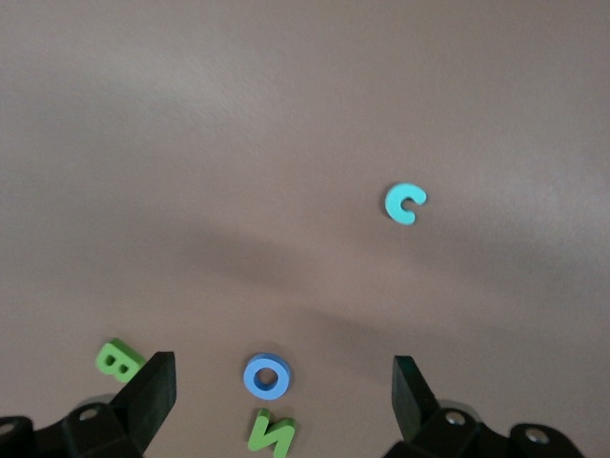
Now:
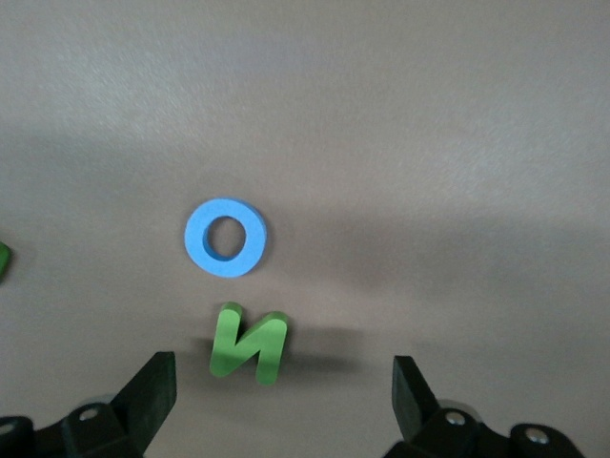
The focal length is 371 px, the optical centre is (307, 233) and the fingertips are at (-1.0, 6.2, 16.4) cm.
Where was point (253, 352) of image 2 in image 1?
[273, 441]
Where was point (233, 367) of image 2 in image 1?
[261, 447]
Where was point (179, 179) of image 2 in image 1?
[240, 335]
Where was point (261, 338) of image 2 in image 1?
[279, 434]
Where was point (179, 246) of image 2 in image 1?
[240, 381]
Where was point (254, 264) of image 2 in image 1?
[282, 394]
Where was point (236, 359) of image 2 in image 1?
[263, 444]
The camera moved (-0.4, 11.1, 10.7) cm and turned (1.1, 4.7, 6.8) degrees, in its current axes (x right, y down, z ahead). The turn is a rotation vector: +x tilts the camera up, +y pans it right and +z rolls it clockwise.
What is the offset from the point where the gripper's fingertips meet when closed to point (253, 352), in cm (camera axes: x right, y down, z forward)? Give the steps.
Same point in image 1: (273, 441)
Lens distortion: small
Without the rotation = (273, 441) rotated by (-1.1, -4.7, -6.8) degrees = (267, 457)
Parallax in y = 457 - 352 = 105 px
Pixels from centre = 457 - 233 = 224 px
Depth = (focal length * move down - pixels from centre * move ahead) / parallax = (371 * 11.1 - 224 * 10.7) / 105 = (4118.1 - 2396.8) / 105 = 1721.3 / 105 = 16.4 cm
Right of the camera = (x - centre x) * depth / focal length = (253 - 307) * 16.4 / 371 = -2.4 cm
Down from the camera = (y - centre y) * depth / focal length = (352 - 233) * 16.4 / 371 = 5.3 cm
Offset = (right, down, depth) - fingertips = (-2.4, 5.3, 16.4) - (-1.0, 6.2, 16.4) = (-1.4, -0.9, 0.0) cm
Would the fingertips close on that exact spot? yes
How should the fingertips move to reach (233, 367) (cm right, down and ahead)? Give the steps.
Same point in image 1: (261, 447)
Lens distortion: small
Without the rotation = (261, 447) rotated by (-1.1, -4.7, -6.8) degrees = (256, 465)
Parallax in y = 465 - 367 = 98 px
Pixels from centre = 465 - 233 = 232 px
Depth = (focal length * move down - pixels from centre * move ahead) / parallax = (371 * 11.1 - 232 * 10.7) / 98 = (4118.1 - 2482.4) / 98 = 1635.7 / 98 = 16.7 cm
Right of the camera = (x - centre x) * depth / focal length = (233 - 307) * 16.7 / 371 = -3.3 cm
Down from the camera = (y - centre y) * depth / focal length = (367 - 233) * 16.7 / 371 = 6.0 cm
Offset = (right, down, depth) - fingertips = (-3.3, 6.0, 16.7) - (-1.0, 6.2, 16.4) = (-2.3, -0.2, 0.3) cm
Would the fingertips close on that exact spot? maybe
